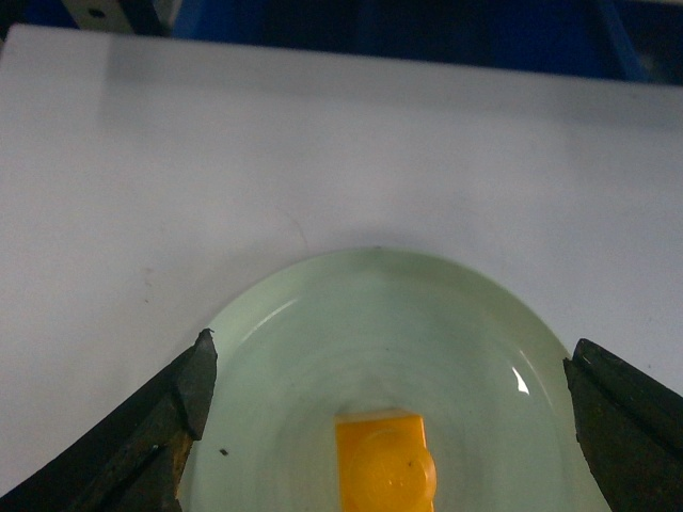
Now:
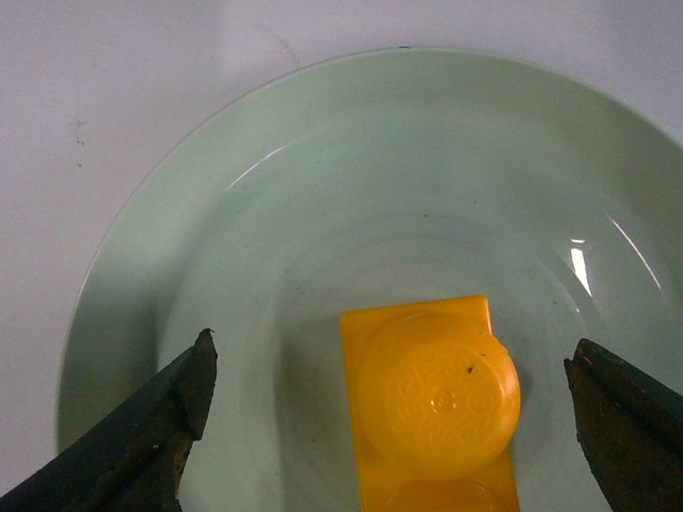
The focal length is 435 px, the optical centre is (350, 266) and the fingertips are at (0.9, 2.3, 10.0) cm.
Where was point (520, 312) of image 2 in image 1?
[447, 418]
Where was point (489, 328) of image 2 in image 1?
[423, 436]
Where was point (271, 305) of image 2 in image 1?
[281, 409]
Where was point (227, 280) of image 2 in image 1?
[251, 390]
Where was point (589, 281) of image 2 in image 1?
[495, 396]
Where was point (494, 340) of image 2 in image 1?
[423, 447]
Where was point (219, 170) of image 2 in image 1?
[250, 316]
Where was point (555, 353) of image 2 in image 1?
[470, 445]
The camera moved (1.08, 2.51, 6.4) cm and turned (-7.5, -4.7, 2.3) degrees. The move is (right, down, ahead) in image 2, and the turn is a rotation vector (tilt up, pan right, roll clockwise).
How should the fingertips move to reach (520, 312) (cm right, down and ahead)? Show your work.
Match in image 1: (447, 418)
Lens distortion: small
Corrected for the turn = (447, 418) rotated by (7.5, 4.7, -2.3) degrees = (486, 355)
Parallax in y = 355 − 312 = 43 px
Pixels from centre = 355 − 266 = 89 px
Depth = (focal length × move down − pixels from centre × move ahead) ÷ parallax = (435 × 2.51 − 89 × 6.4) ÷ 43 = (1091.85 − 569.6) ÷ 43 = 522.25 ÷ 43 = 12.1 cm
Right of the camera = (x − centre x) × depth ÷ focal length = (520 − 350) × 12.1 ÷ 435 = 4.7 cm
Down from the camera = (y − centre y) × depth ÷ focal length = (312 − 266) × 12.1 ÷ 435 = 1.3 cm
Offset = (right, down, depth) − fingertips = (4.7, 1.3, 12.1) − (0.9, 2.3, 10.0) = (3.8, -1.0, 2.1) cm
Is that point where the fingertips would close? no
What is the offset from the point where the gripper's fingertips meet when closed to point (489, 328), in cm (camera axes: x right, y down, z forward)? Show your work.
Match in image 1: (423, 436)
Lens distortion: small
Corrected for the turn = (423, 436) rotated by (7.5, 4.7, -2.3) degrees = (462, 372)
Parallax in y = 372 − 328 = 44 px
Pixels from centre = 372 − 266 = 106 px
Depth = (focal length × move down − pixels from centre × move ahead) ÷ parallax = (435 × 2.51 − 106 × 6.4) ÷ 44 = (1091.85 − 678.4) ÷ 44 = 413.45 ÷ 44 = 9.4 cm
Right of the camera = (x − centre x) × depth ÷ focal length = (489 − 350) × 9.4 ÷ 435 = 3.0 cm
Down from the camera = (y − centre y) × depth ÷ focal length = (328 − 266) × 9.4 ÷ 435 = 1.3 cm
Offset = (right, down, depth) − fingertips = (3.0, 1.3, 9.4) − (0.9, 2.3, 10.0) = (2.1, -1.0, -0.6) cm
Is that point where the fingertips would close? maybe
